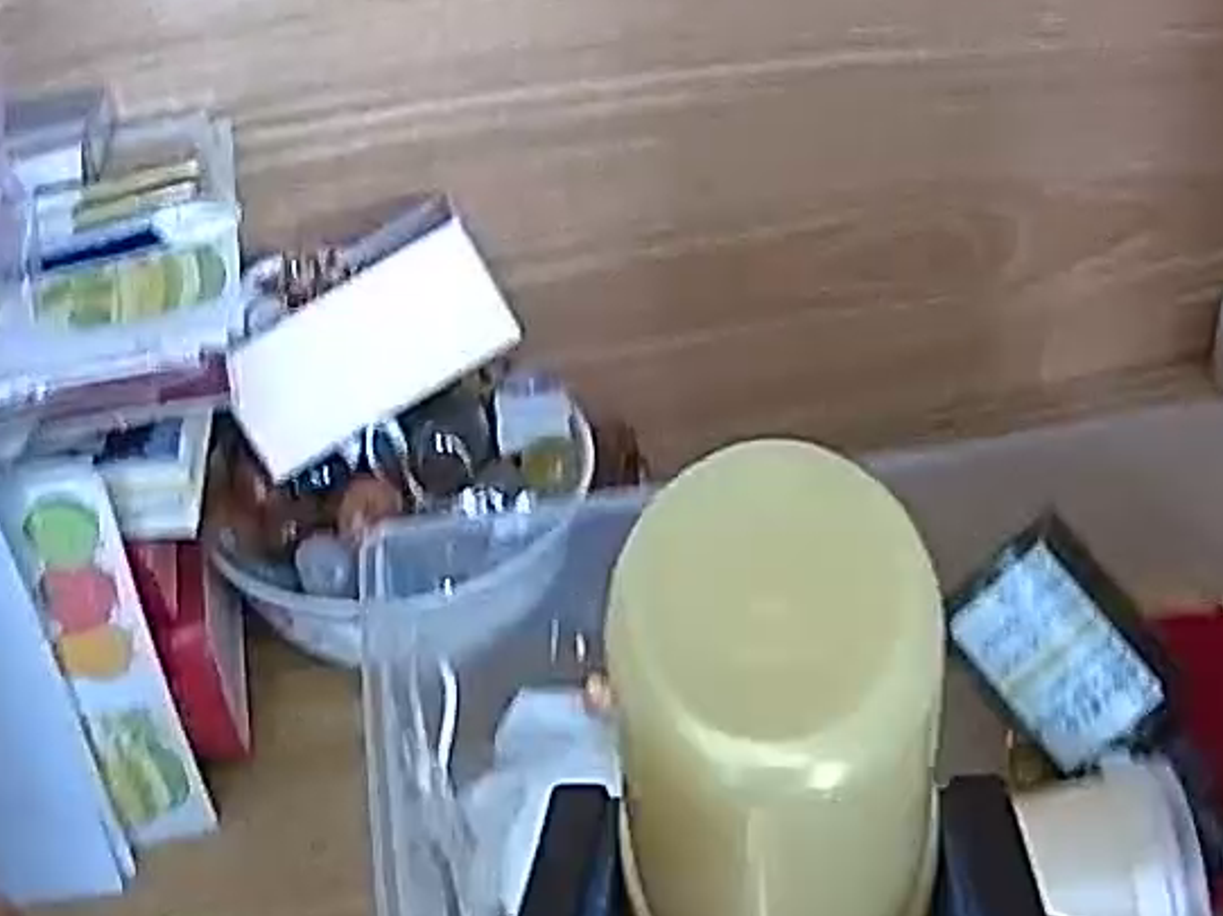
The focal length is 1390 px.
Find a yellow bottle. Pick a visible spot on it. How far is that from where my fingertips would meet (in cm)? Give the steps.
Where the fingertips would meet: at (783, 838), depth ≈ 13.1 cm
Yellow bottle: at (778, 733), depth ≈ 9.8 cm
Forward = object depth − fingertip depth = 9.8 − 13.1 = -3.3 cm
Right of the fingertips ≈ 0.0 cm
Down from the fingertips ≈ -1.6 cm
Total distance = √(forward² + right² + down²) = √((-3.3)² + 0.0² + (-1.6)²) = 3.7 cm
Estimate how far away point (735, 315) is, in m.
0.436
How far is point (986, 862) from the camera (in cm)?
10.5
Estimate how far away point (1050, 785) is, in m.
0.300
